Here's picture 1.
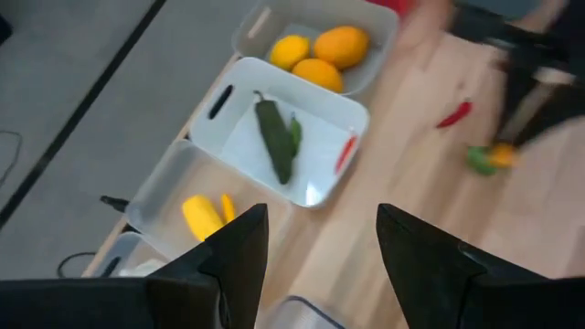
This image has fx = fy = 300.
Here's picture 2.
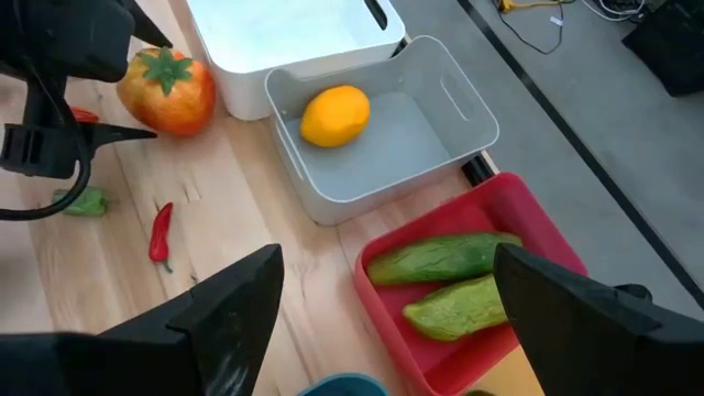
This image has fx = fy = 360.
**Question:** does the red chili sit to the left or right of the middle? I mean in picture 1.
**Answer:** Right.

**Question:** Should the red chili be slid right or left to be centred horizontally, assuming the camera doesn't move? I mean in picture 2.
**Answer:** Right.

